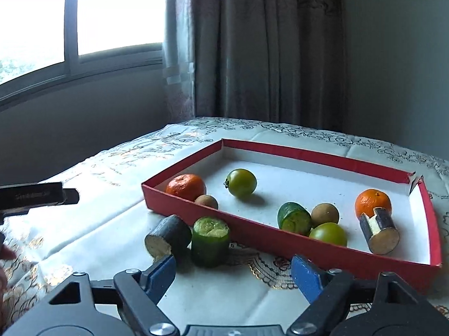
What width must the gripper clear to close on the green tomato located at x=240, y=182?
1.4 in
Which object lies further away from the lens, the red tray or the green tomato located at x=240, y=182?
the red tray
